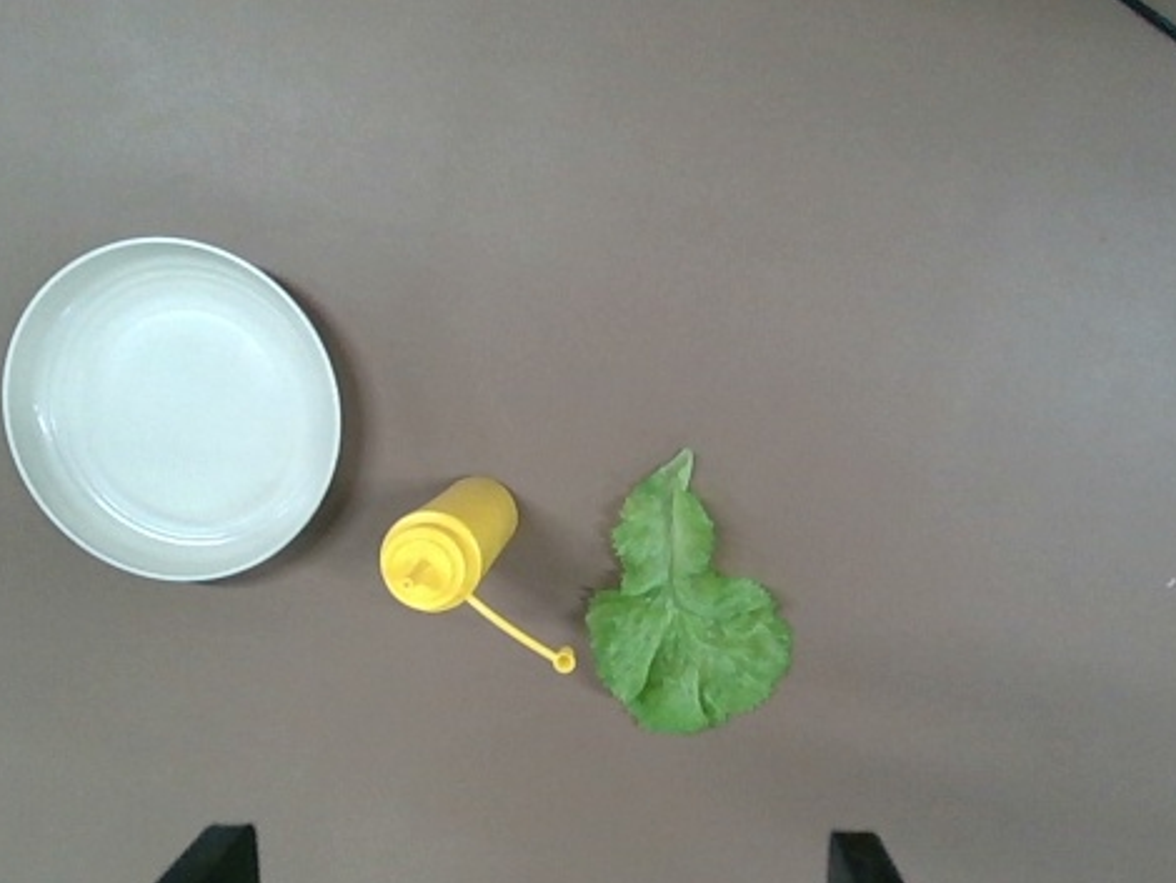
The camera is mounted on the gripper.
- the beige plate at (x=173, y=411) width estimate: 19.8 cm.
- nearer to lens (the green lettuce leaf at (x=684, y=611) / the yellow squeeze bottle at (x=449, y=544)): The yellow squeeze bottle.
